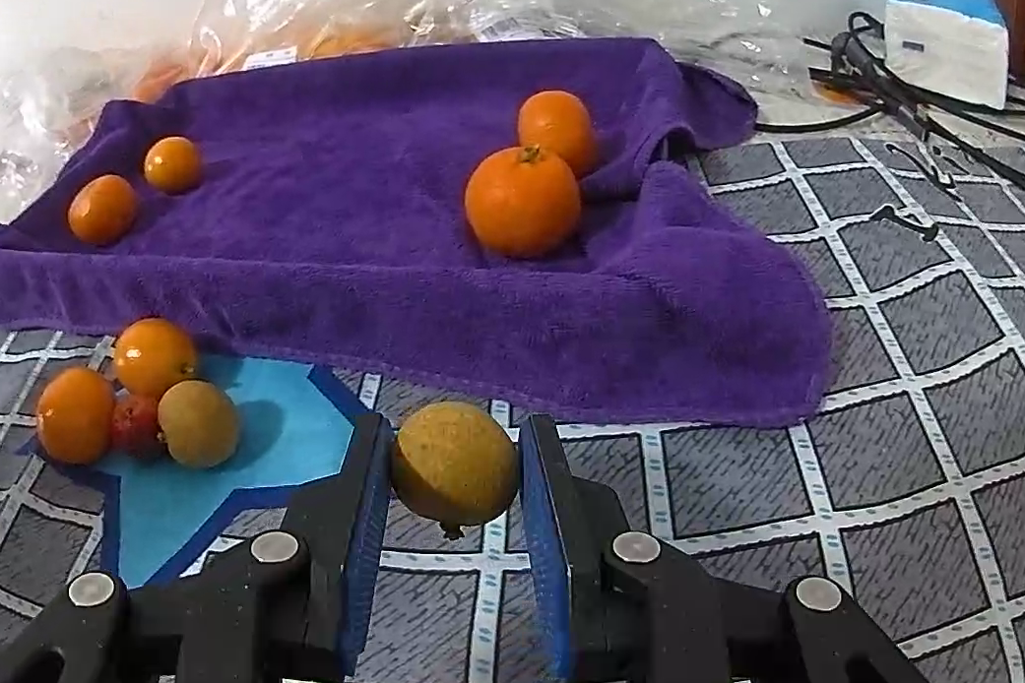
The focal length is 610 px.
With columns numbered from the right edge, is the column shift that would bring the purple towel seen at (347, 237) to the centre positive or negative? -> Negative.
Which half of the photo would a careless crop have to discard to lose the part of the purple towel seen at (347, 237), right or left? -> Left.
